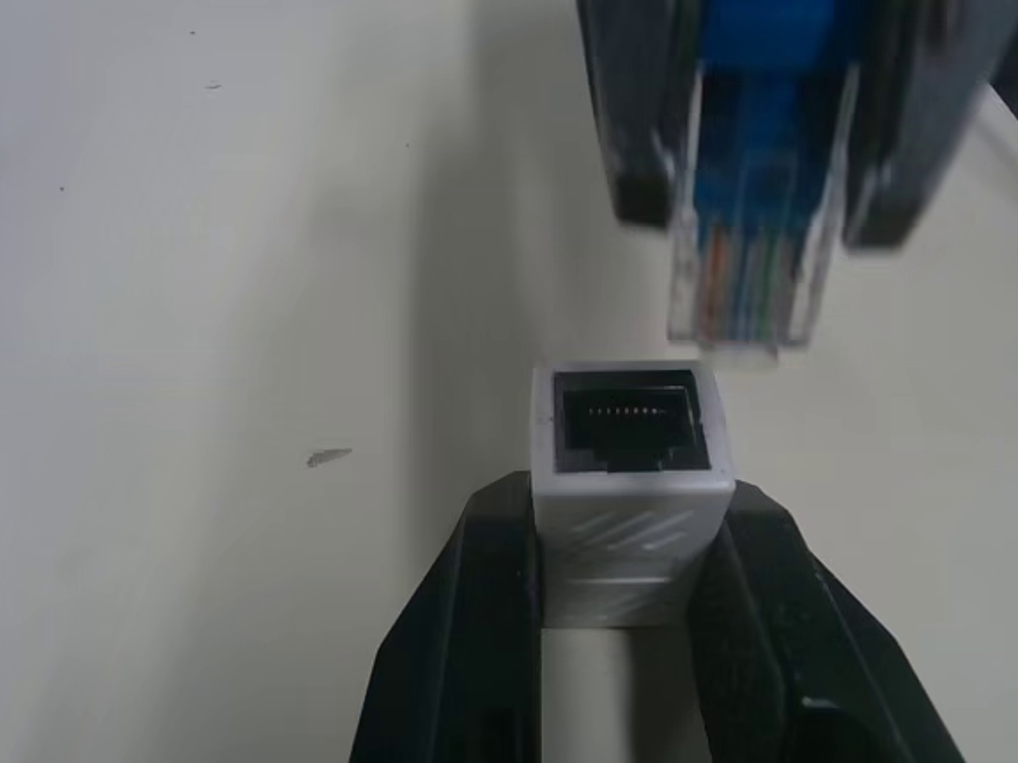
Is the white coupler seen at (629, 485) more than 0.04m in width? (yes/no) No
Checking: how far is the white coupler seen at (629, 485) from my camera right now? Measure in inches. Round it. 3in
